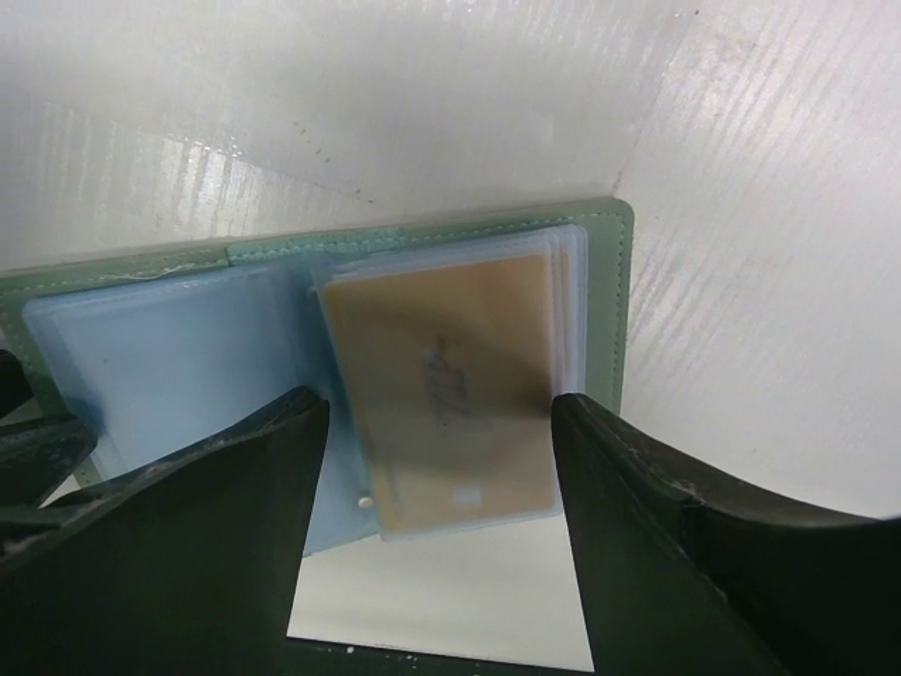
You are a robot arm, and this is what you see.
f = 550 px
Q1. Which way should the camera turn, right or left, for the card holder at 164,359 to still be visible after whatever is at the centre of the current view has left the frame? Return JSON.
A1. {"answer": "left"}

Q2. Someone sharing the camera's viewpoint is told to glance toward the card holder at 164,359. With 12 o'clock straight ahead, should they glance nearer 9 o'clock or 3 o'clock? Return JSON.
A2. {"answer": "9 o'clock"}

